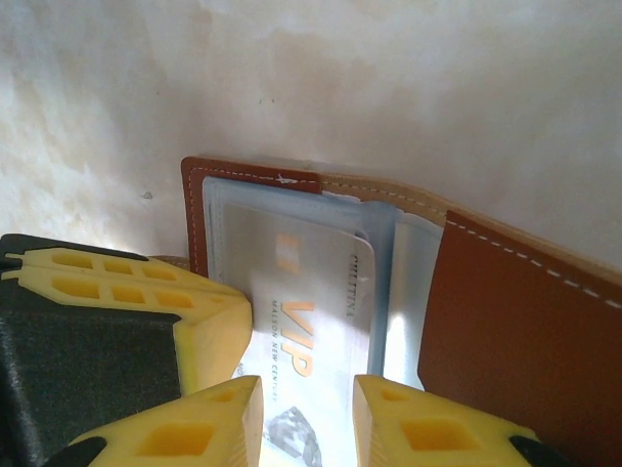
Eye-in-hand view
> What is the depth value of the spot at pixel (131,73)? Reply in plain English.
Looking through the camera, the spot at pixel (131,73) is about 14.9 centimeters away.
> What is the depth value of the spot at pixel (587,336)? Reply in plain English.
Looking through the camera, the spot at pixel (587,336) is about 6.5 centimeters away.
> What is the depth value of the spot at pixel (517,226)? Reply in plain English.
Looking through the camera, the spot at pixel (517,226) is about 9.2 centimeters away.
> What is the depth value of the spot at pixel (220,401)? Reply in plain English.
Looking through the camera, the spot at pixel (220,401) is about 7.6 centimeters away.
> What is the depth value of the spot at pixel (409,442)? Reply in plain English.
Looking through the camera, the spot at pixel (409,442) is about 6.7 centimeters away.
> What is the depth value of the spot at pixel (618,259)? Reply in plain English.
Looking through the camera, the spot at pixel (618,259) is about 8.4 centimeters away.
